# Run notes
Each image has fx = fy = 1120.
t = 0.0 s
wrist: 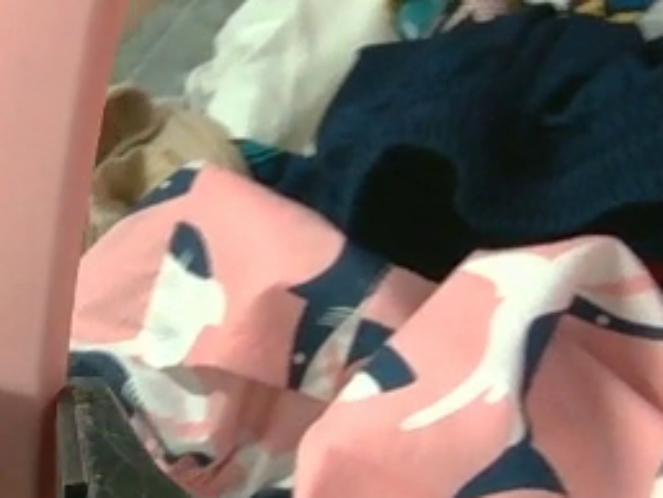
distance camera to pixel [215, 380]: 44.4 cm.
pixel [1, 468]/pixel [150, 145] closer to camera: Pixel [1, 468].
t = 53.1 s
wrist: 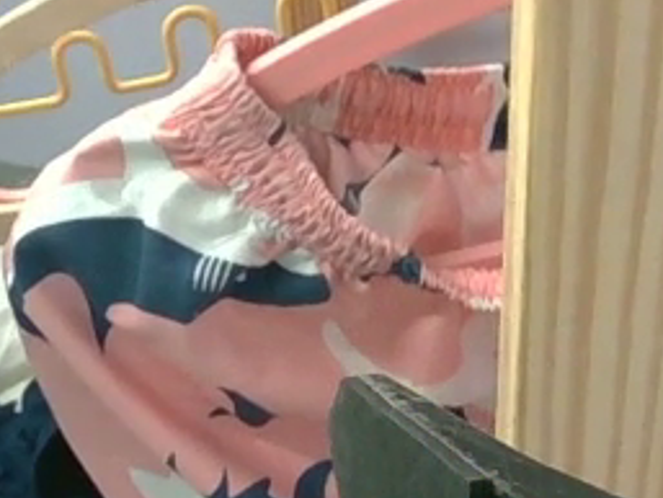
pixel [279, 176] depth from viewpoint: 33.4 cm.
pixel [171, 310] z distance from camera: 34.5 cm.
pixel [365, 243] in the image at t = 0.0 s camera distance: 45.6 cm.
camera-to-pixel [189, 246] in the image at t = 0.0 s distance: 48.8 cm.
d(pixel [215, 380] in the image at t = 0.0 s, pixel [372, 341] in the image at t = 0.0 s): 6.3 cm.
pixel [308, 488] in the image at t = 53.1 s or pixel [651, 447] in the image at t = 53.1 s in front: Pixel [651, 447] in the image at t = 53.1 s.
